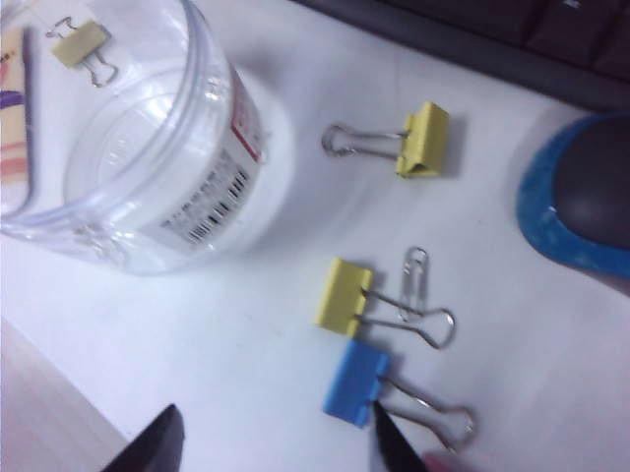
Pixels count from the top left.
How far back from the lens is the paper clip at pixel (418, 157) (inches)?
Roughly 6.4 in.
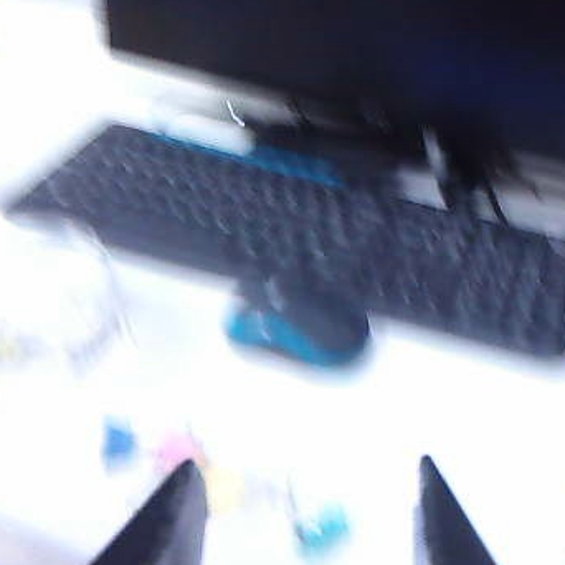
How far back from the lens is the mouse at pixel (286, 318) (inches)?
Roughly 18.6 in.
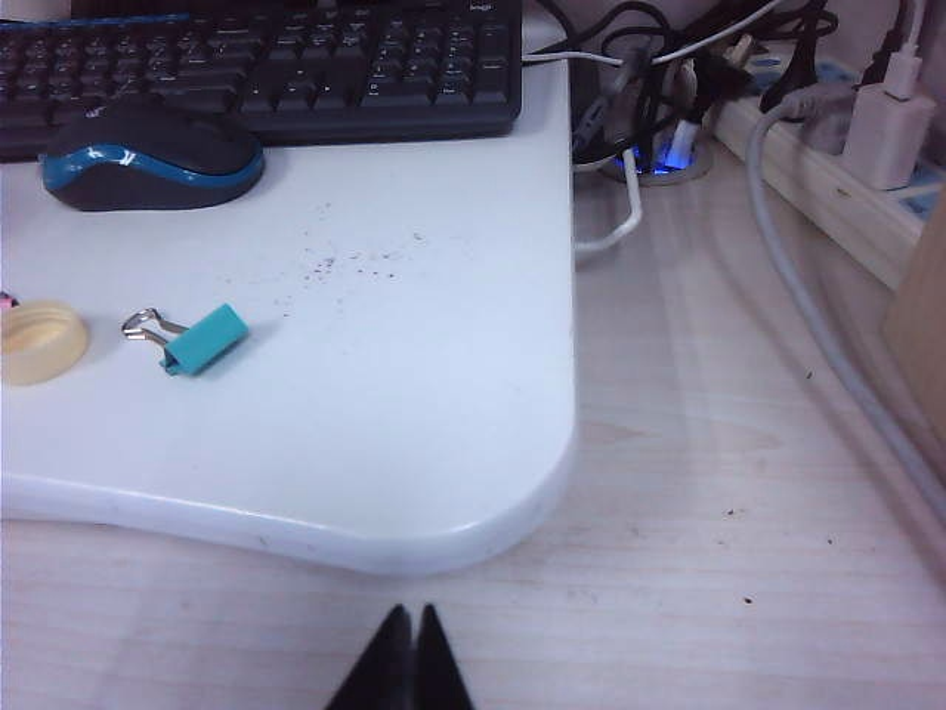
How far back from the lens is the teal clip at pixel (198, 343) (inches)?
Roughly 8.6 in.
